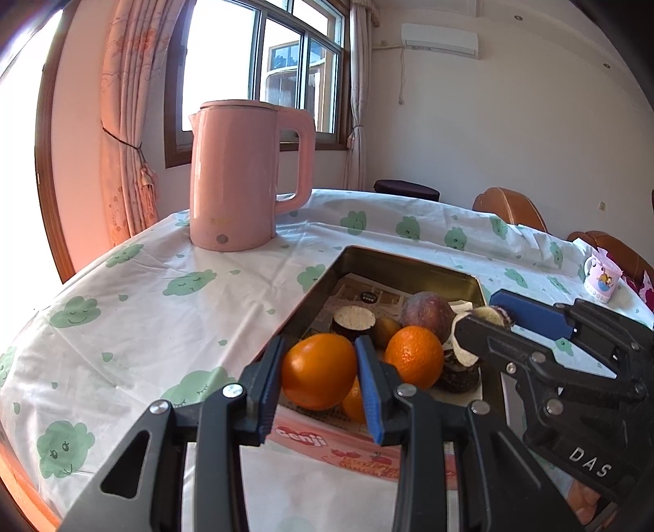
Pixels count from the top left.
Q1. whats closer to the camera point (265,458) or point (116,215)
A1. point (265,458)

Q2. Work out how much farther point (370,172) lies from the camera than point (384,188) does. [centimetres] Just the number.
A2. 44.8

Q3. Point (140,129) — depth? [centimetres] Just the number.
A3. 55.0

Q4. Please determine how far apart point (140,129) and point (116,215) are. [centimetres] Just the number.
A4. 30.2

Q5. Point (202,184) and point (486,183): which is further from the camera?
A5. point (486,183)

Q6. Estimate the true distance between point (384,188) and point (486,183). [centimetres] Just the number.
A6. 111.0

